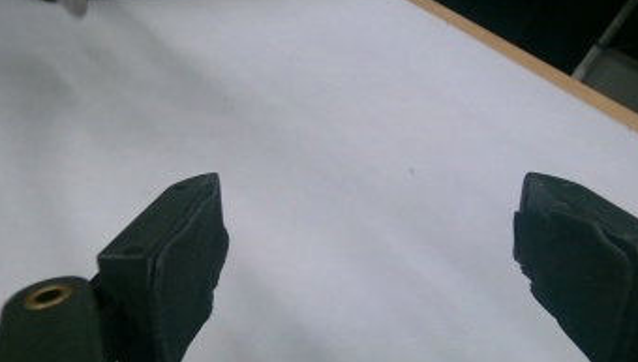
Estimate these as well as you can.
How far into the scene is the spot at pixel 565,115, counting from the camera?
337 mm
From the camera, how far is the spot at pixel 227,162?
215 mm
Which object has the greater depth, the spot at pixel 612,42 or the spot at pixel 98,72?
the spot at pixel 612,42
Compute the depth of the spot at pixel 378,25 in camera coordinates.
383 mm
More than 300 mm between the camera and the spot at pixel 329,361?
no
